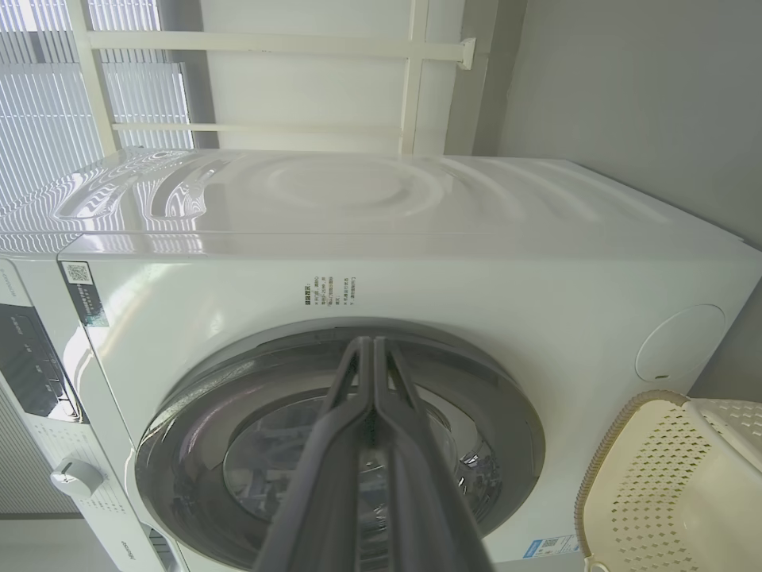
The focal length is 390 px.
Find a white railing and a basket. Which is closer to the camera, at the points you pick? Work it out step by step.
White railing: pixel (413, 50), depth ≈ 109.5 cm
Basket: pixel (692, 507), depth ≈ 49.6 cm
Comparison: 49.6 < 109.5
Closer to the camera: basket
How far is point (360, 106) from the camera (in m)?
1.184
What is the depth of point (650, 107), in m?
0.582
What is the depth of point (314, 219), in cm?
43.6
